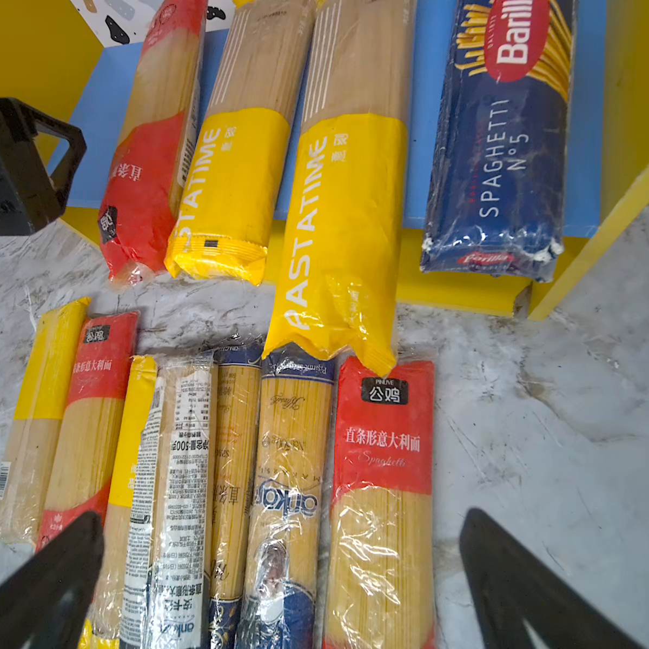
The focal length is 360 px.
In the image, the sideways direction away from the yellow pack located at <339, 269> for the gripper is left.
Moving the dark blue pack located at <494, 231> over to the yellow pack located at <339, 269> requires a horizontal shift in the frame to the left.
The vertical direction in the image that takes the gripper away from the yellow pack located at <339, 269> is down.
